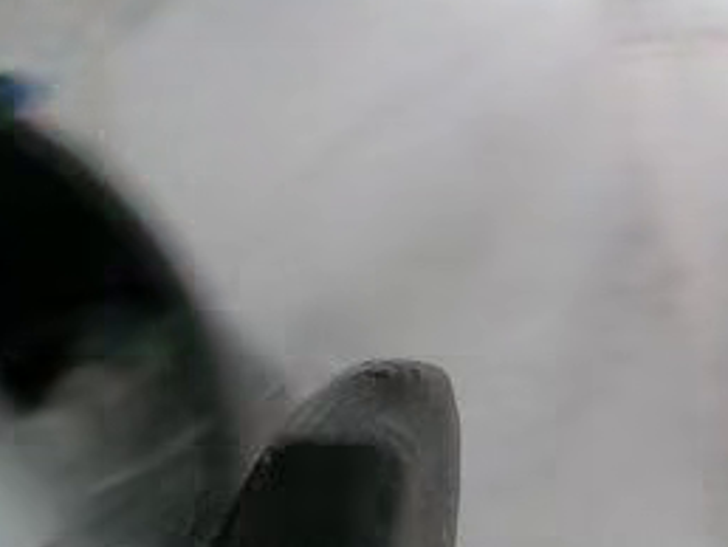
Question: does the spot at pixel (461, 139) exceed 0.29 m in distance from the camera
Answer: yes

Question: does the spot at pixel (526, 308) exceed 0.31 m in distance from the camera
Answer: yes

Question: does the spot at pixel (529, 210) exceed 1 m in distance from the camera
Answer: no

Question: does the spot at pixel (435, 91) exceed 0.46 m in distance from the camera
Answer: yes

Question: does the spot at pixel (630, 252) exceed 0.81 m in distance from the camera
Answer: no

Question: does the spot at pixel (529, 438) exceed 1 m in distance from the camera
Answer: no

